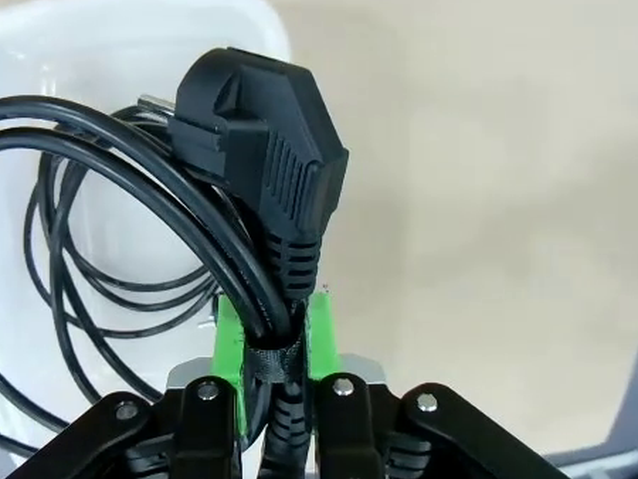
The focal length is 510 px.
Question: If you stretched a string from the spot at [426, 77] straight to the spot at [424, 226], how long would it be?
Answer: approx. 0.115 meters

Question: how far away is the spot at [426, 77] from the camera in this shot
Answer: approx. 0.368 meters

Question: Less than 0.86 meters from the camera: is that where the spot at [637, 386] is?
Answer: nope

Question: In the actual world, the spot at [562, 226] is how far from the spot at [559, 420]?
Answer: approx. 0.208 meters

Question: depth of the spot at [424, 226]
Answer: approx. 0.400 meters

Question: So how far is the spot at [366, 464] from the spot at [637, 386]?
Answer: approx. 1.890 meters

Question: Is it the spot at [559, 420] or the spot at [366, 464] that's closer to the camera?
Answer: the spot at [366, 464]

Question: Need depth of the spot at [562, 226] from the camera.
Answer: approx. 0.409 meters

